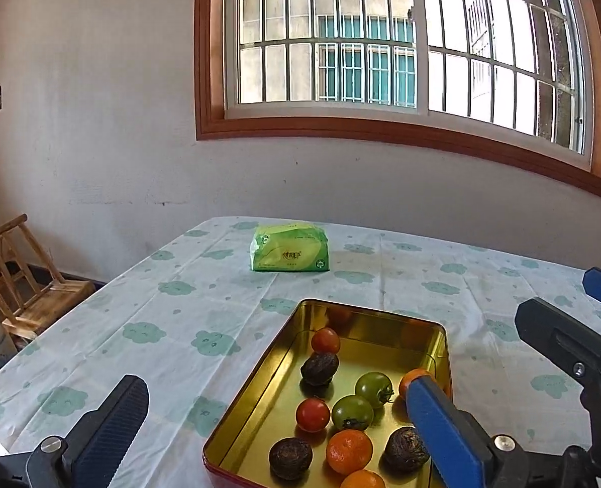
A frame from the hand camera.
The point at column 491, row 98 vs the point at column 20, row 357: how much deeper into the scene is the first? [cm] Round it. Say it as you would aloud.
Answer: sixty-four centimetres
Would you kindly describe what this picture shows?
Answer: A shiny gold tray of red, green, orange and dark round produce sits on a table with a patterned cloth, with a green packet behind it, a barred window above and robot gripper fingers at the edges.
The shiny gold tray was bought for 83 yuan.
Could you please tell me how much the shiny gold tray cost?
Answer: The shiny gold tray cost 83 yuan.
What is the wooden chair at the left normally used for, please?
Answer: Sitting on
Work out how far the clothed table seen at column 188, row 319 is from the point at column 491, row 98. [cm] Round it. Say it as you would aloud.
Answer: one hundred twenty-three centimetres
Estimate depth: the clothed table seen at column 188, row 319. [cm] Round it. Say it as you would aloud.
Answer: forty centimetres
Work out how far the point at column 339, row 402 is from the camera's viewpoint. [cm] Round it. Say it as you would aloud.
Answer: twenty-four centimetres
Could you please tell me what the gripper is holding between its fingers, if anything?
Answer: Nothing
